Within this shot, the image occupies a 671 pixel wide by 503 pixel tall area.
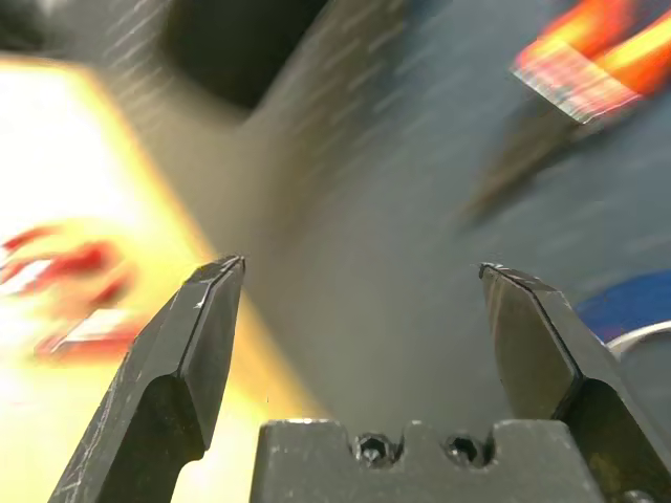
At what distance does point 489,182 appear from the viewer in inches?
8.50

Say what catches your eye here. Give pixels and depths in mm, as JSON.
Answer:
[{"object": "pliers", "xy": [599, 52], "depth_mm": 161}]

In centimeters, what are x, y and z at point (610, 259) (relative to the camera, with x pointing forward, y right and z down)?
(18.7, 12.8, 0.4)

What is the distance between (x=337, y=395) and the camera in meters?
0.312

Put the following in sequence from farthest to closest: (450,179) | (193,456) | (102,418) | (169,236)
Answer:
(169,236) → (450,179) → (193,456) → (102,418)

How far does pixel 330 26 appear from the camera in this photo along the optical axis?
0.264 m

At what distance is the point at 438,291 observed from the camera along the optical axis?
245 mm

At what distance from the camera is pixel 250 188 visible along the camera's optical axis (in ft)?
1.119

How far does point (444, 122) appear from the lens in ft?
0.744

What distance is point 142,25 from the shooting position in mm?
405

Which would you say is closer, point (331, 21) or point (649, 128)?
point (649, 128)

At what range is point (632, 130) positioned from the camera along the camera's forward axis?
0.174 metres

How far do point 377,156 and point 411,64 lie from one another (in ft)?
0.182

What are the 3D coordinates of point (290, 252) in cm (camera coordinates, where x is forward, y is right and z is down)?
(32.1, -3.0, 0.1)

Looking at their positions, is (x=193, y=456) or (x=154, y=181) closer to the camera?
(x=193, y=456)

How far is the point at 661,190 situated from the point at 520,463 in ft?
0.556

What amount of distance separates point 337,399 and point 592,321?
7.33 inches

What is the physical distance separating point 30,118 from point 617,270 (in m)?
0.550
